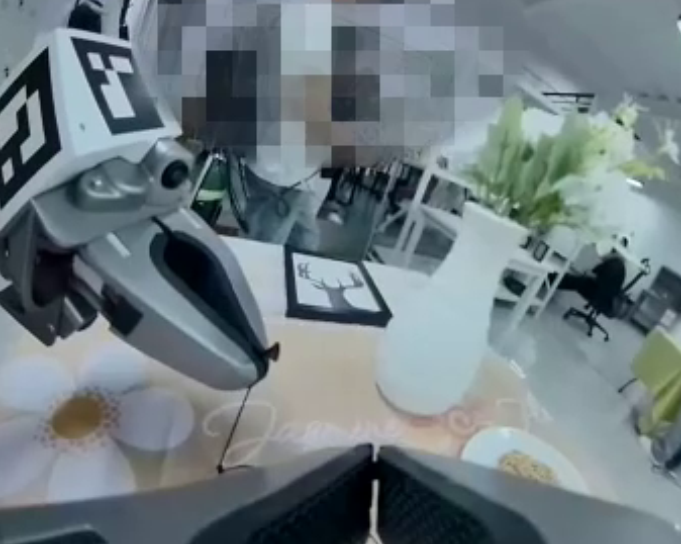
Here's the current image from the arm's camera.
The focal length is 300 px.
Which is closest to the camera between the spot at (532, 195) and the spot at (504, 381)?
The spot at (532, 195)
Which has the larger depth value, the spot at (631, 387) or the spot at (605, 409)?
The spot at (631, 387)
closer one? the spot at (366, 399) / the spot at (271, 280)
The spot at (366, 399)
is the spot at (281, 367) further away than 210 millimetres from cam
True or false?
True
